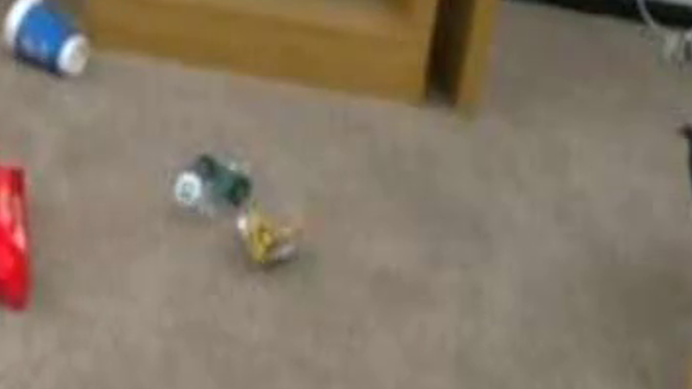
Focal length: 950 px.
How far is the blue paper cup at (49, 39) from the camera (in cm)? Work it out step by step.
True size ~ 14.2 cm
Opposite edges: (6, 11), (87, 65)
Size in pixels = sqrt((87 - 6)**2 + (65 - 11)**2) = 97 px
Depth = focal length * true size / size in pixels = 950 * 14.2 / 97 = 139.1 cm
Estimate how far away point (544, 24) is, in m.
2.08
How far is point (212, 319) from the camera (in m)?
1.05
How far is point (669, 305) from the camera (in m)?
1.23
